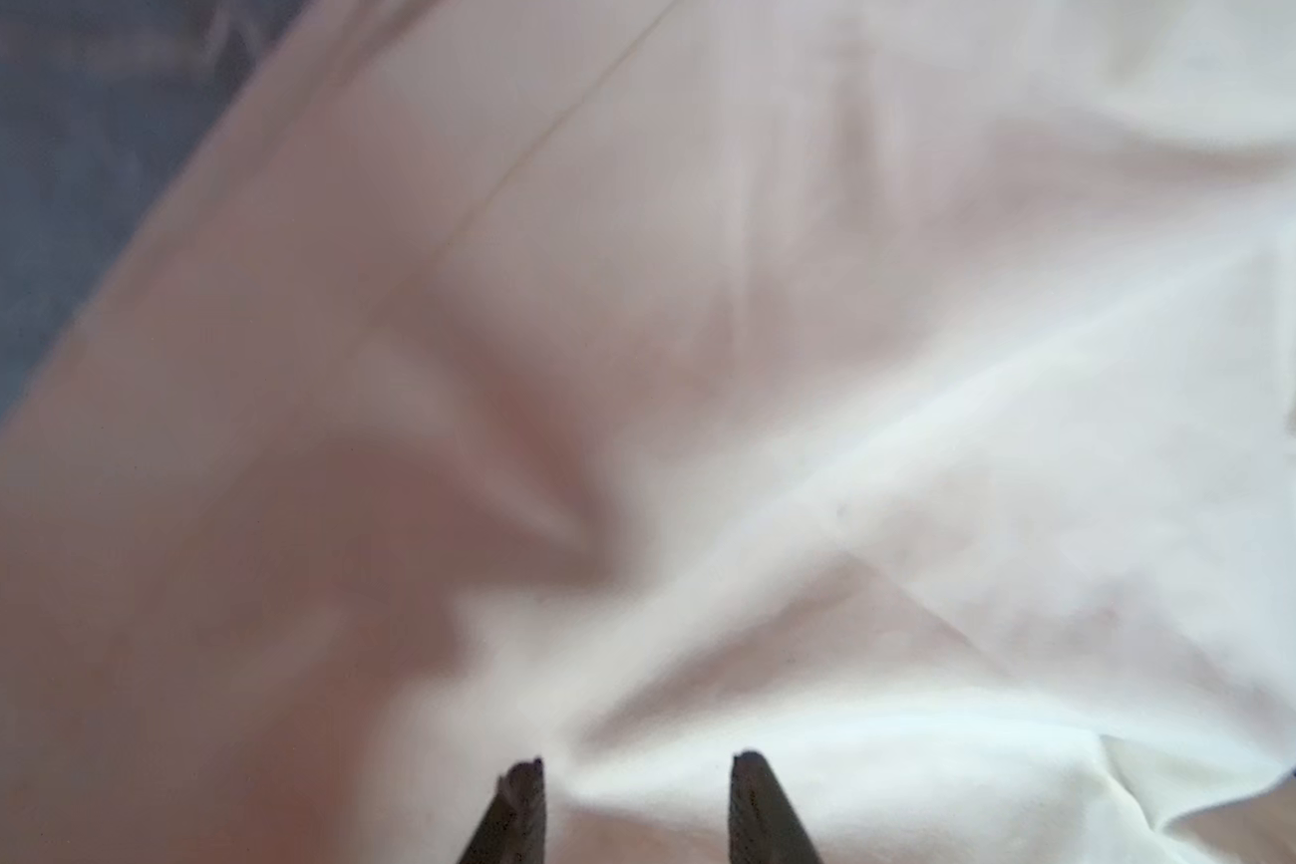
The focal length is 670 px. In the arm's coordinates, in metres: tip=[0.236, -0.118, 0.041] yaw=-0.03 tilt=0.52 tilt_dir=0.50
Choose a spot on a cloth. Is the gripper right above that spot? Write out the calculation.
Cloth: pixel (761, 329)
Spot straight below the gripper: (548, 668)
Offset right in the image ≈ 0.041 m
Offset up in the image ≈ 0.057 m
Image right, in the arm's axes = (cos(yaw), sin(yaw)) = (cos(-0.03), sin(-0.03)) = (1.000, -0.030)
Image up, in the arm's axes = (-sin(yaw), cos(yaw)) = (0.030, 1.000)
Move = offset right × image right + offset up × image up = 0.041 × (1.000, -0.030) + 0.057 × (0.030, 1.000) = (0.043, 0.056) m
Target = tip + move = (0.236, -0.118) + (0.043, 0.056) = (0.279, -0.062) m
Length of the move = √(0.043² + 0.056²) = 0.071 m
Lined up (within 0.02 m)? 0.071 ≥ 0.02, so no
